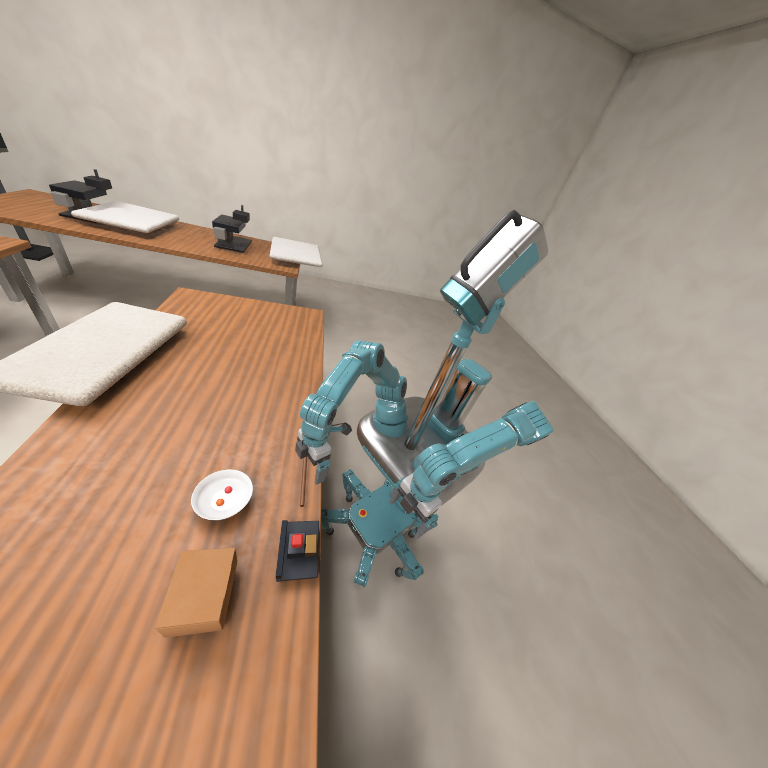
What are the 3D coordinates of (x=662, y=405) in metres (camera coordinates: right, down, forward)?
(2.942, 0.227, 2.991)

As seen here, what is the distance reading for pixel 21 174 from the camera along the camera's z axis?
3469 millimetres

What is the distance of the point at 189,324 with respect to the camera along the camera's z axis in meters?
1.68

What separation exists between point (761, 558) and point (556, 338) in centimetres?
297.1

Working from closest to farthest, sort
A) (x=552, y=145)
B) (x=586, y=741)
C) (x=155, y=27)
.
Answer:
1. (x=586, y=741)
2. (x=155, y=27)
3. (x=552, y=145)

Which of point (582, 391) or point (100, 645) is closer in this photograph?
point (100, 645)

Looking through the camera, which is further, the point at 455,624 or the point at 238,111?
the point at 238,111

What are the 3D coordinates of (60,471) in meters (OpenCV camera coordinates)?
(-1.056, 0.286, 0.924)

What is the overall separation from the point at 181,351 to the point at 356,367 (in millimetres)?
1236

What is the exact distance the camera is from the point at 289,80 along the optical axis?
330.2 cm

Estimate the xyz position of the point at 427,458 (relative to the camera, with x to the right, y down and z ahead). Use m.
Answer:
(0.091, 0.156, 0.592)

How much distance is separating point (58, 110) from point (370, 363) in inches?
207.08

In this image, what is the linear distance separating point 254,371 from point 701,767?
9.527 ft

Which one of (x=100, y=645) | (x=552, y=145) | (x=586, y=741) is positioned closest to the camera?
(x=100, y=645)

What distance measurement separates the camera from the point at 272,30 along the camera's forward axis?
3049 mm

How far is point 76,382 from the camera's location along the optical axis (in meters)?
1.08

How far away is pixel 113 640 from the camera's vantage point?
0.68 meters

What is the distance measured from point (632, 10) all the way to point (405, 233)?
3.11 metres

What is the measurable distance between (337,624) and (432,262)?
4955mm

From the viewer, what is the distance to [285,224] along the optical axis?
4231 mm

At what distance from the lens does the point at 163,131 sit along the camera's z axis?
341.5cm

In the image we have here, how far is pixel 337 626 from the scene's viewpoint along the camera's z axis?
4.609 feet

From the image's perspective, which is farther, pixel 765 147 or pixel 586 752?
pixel 765 147
